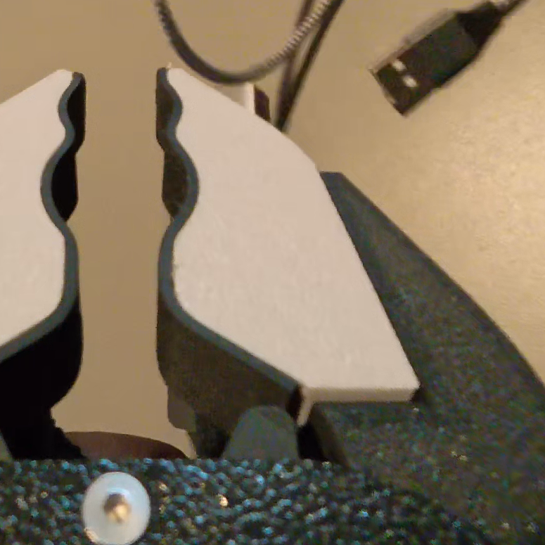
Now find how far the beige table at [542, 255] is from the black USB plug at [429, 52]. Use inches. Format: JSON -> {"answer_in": 2.3}
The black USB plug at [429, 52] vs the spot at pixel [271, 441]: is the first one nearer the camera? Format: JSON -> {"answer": false}
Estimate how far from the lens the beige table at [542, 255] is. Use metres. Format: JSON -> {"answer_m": 0.159}
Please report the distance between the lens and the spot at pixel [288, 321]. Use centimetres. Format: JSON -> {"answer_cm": 7.8}
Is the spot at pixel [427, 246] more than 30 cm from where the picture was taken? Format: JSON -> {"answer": false}
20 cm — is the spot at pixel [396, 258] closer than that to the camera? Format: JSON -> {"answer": true}
